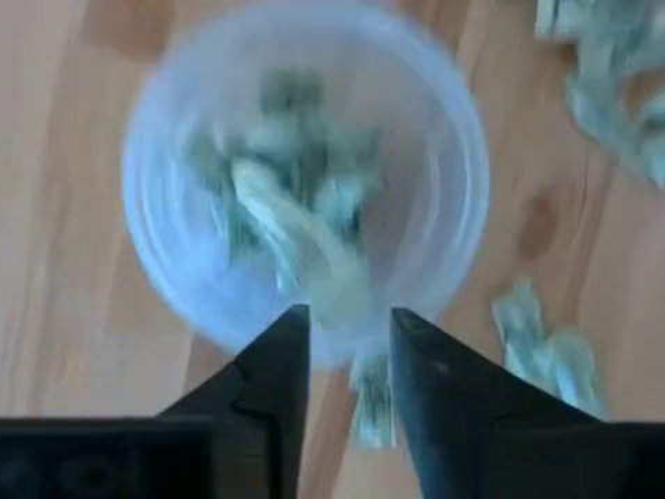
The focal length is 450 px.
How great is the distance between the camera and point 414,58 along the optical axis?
0.204 meters

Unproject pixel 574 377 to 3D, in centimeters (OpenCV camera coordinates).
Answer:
(12.1, 6.5, 22.9)

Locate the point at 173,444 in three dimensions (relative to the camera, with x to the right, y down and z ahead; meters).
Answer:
(-0.013, 0.016, 0.035)

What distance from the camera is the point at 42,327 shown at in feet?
0.672

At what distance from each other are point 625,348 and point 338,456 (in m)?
0.157

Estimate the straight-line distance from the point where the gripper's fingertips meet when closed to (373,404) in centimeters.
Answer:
12.8

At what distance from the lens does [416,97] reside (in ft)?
0.669

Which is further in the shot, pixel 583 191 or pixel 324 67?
pixel 583 191

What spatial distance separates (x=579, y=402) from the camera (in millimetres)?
230

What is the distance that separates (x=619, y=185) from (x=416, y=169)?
0.343 ft

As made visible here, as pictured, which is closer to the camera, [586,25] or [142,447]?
[142,447]

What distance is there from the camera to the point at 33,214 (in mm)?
199

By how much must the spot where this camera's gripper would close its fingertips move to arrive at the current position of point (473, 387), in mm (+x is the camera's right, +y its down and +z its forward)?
(17, 2, -38)

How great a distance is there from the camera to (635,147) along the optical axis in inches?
8.78

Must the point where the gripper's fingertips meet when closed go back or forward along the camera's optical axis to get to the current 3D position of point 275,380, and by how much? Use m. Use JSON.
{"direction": "back", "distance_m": 0.038}

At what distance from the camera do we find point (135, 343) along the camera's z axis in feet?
0.688

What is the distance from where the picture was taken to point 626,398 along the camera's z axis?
23.8 cm

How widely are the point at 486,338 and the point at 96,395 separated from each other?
194 mm

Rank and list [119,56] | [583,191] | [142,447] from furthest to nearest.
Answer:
[583,191] > [119,56] > [142,447]

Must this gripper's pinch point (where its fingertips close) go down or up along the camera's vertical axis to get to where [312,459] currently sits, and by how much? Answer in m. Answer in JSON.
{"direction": "down", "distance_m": 0.086}

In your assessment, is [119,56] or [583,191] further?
[583,191]

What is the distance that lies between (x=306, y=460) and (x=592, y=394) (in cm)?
14.9

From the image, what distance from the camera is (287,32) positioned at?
0.651 feet

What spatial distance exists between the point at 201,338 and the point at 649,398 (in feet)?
0.765

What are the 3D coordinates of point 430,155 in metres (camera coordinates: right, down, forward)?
(0.044, -0.042, 0.206)

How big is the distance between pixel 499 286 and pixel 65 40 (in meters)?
0.230

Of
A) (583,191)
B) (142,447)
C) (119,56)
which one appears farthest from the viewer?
(583,191)
